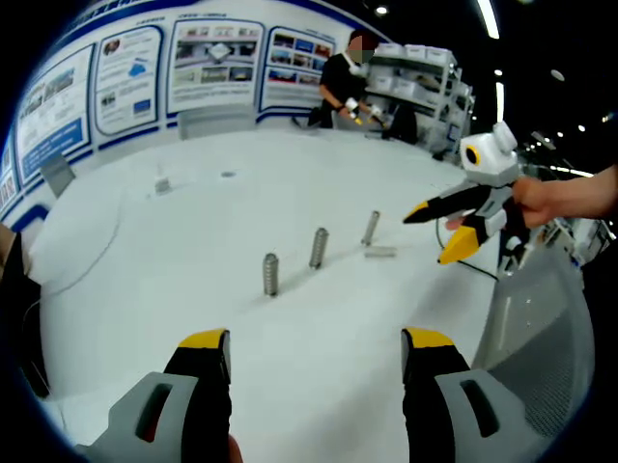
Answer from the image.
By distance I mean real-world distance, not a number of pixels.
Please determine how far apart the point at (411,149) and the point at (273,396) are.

1625 mm

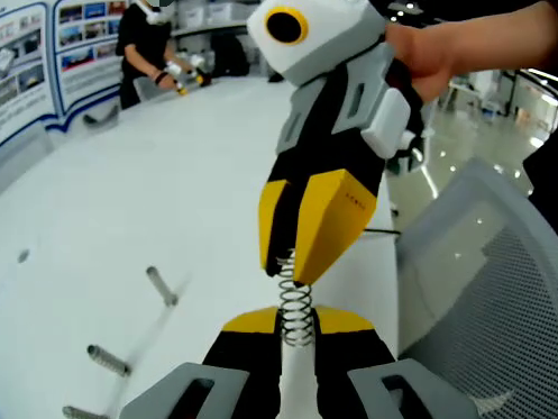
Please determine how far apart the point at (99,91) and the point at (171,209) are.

2265 mm

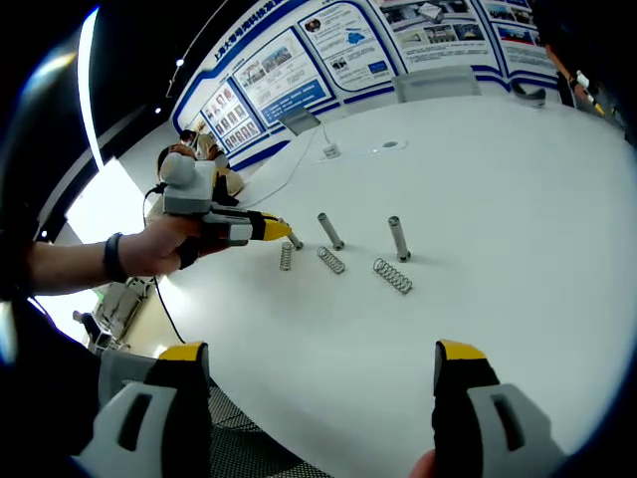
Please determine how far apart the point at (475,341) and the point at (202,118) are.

4256 mm

